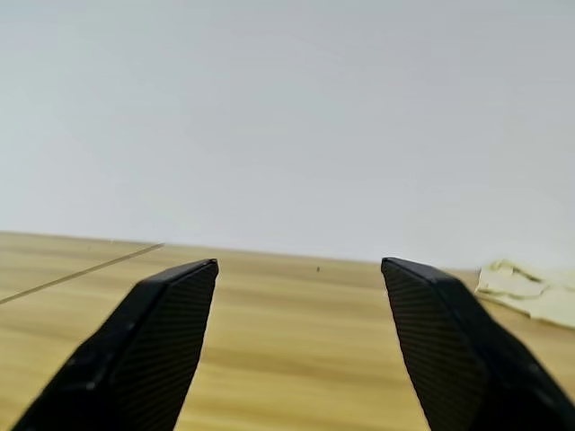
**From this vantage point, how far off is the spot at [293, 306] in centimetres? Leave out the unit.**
43.6

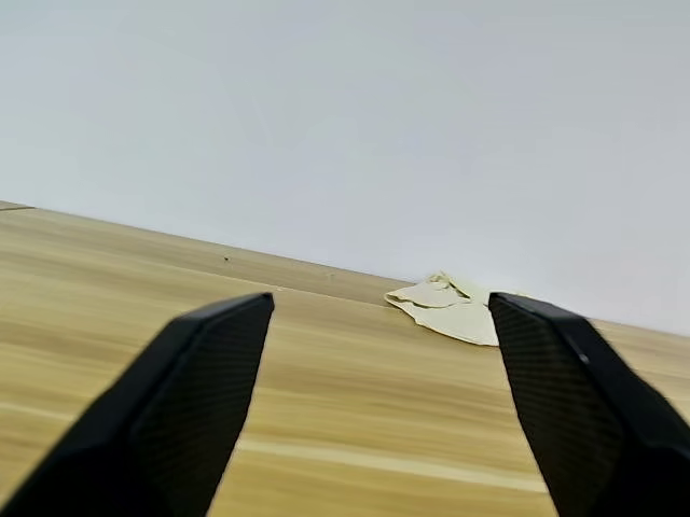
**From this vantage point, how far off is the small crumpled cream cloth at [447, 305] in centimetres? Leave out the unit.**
55.6

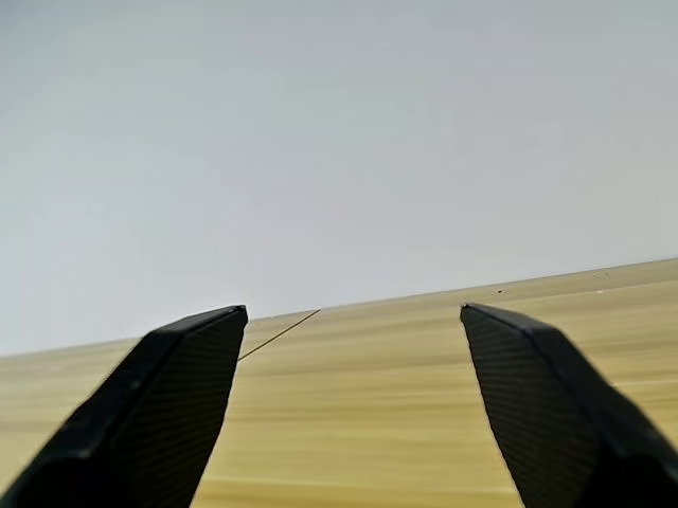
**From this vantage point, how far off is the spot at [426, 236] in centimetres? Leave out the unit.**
58.1

